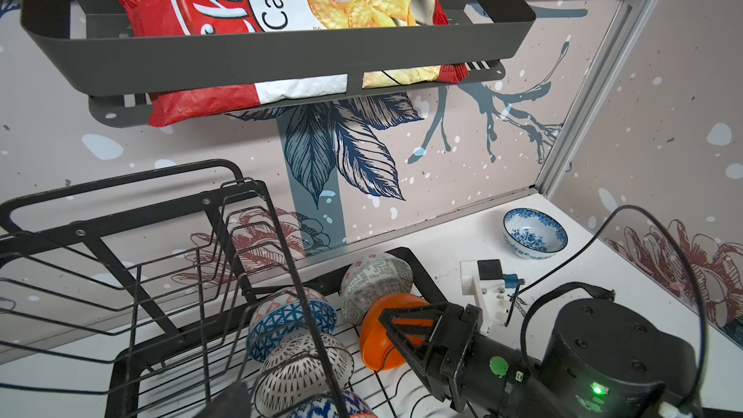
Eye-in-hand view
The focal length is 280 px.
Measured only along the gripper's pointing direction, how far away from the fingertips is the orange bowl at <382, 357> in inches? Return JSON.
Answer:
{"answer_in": 8.1}
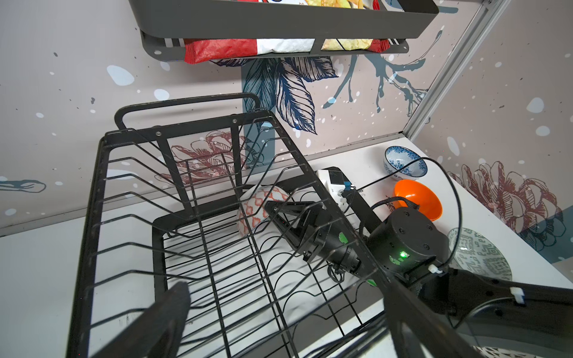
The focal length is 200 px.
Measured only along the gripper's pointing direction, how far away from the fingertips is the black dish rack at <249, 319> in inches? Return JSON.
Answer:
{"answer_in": 5.0}
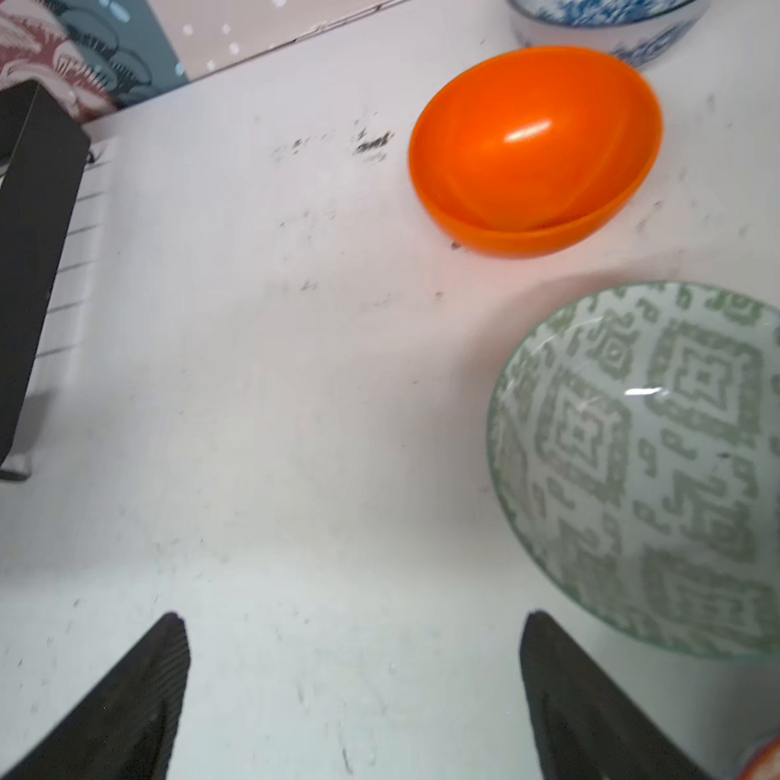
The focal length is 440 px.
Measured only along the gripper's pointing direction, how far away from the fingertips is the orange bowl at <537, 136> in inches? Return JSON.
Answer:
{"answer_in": 8.1}
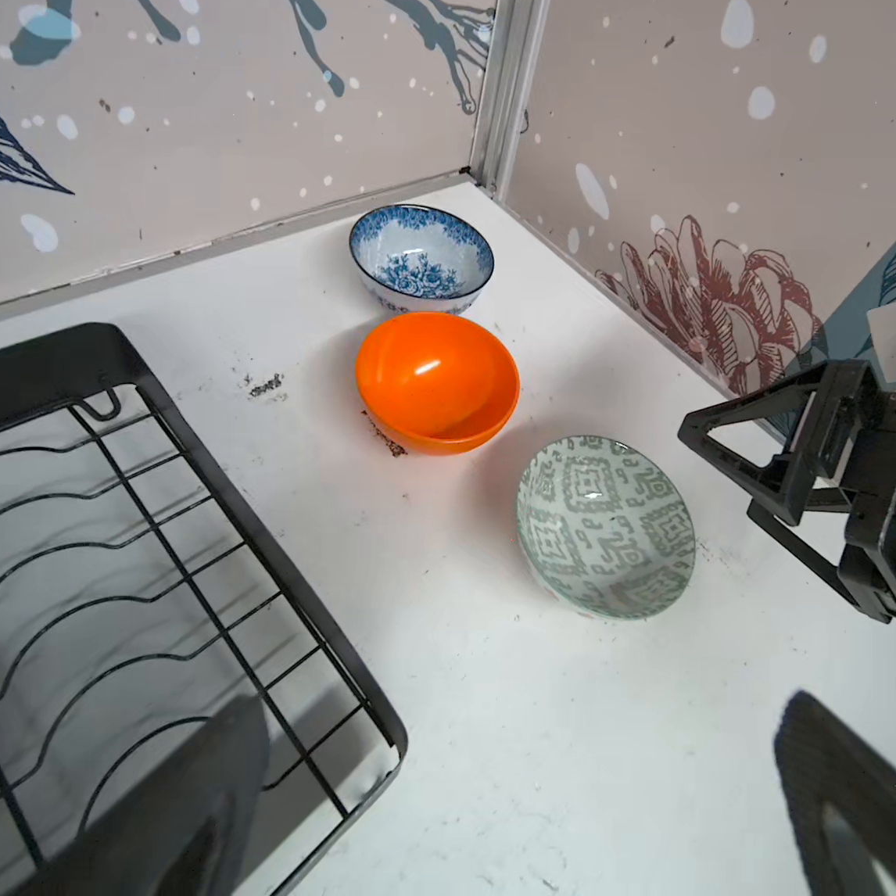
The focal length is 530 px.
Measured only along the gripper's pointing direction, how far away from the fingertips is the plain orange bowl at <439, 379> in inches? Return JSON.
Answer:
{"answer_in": 12.2}
